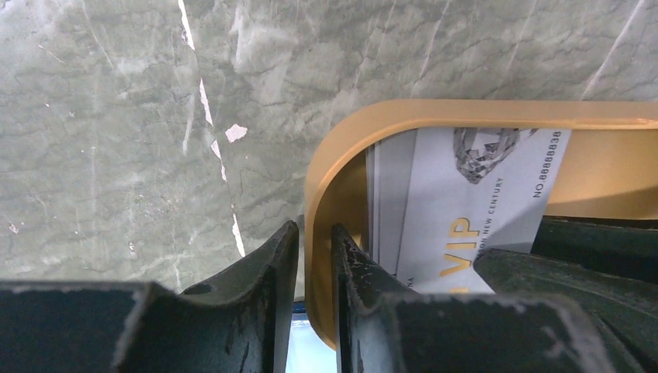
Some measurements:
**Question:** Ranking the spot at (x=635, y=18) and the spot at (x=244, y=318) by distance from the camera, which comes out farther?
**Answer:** The spot at (x=635, y=18)

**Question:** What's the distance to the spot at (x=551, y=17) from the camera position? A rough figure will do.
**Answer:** About 5 in

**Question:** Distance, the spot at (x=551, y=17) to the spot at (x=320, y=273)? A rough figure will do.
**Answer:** About 5 in

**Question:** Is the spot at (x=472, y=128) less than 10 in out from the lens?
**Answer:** Yes

